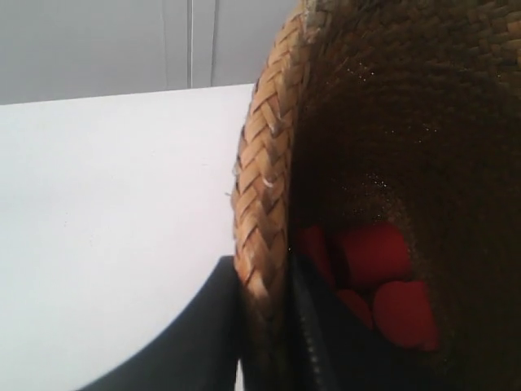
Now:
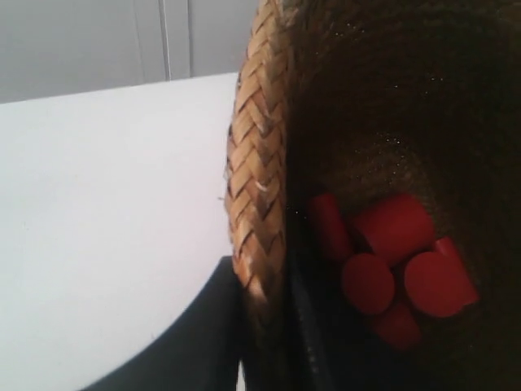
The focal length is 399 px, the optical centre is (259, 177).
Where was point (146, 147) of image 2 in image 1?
[166, 157]
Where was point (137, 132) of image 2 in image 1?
[159, 141]
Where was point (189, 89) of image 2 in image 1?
[209, 98]
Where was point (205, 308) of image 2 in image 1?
on the gripper
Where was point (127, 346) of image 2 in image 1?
hidden
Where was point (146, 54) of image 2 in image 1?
[170, 63]
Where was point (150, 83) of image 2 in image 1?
[171, 89]
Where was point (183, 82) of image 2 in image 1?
[203, 91]
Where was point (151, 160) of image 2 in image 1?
[171, 171]
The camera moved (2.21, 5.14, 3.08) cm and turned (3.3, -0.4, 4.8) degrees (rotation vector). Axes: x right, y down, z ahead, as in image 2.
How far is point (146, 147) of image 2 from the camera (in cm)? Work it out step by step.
Same point in image 1: (166, 157)
Lens distortion: small
Corrected for the turn = (166, 157) rotated by (-3.3, 0.4, -4.8) degrees = (169, 188)
Parallax in y = 188 − 147 = 41 px
Pixels from centre = 188 − 177 = 11 px
Depth = (focal length × move down − pixels from centre × move ahead) / parallax = (399 × 5.14 − 11 × 3.08) / 41 = (2050.86 − 33.88) / 41 = 2016.98 / 41 = 49.2 cm
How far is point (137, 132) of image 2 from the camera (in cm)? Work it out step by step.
Same point in image 1: (159, 141)
Lens distortion: small
Corrected for the turn = (159, 141) rotated by (-3.3, 0.4, -4.8) degrees = (161, 172)
Parallax in y = 172 − 132 = 40 px
Pixels from centre = 172 − 177 = -5 px
Depth = (focal length × move down − pixels from centre × move ahead) / parallax = (399 × 5.14 − (-5) × 3.08) / 40 = (2050.86 − (-15.4)) / 40 = 2066.26 / 40 = 51.7 cm
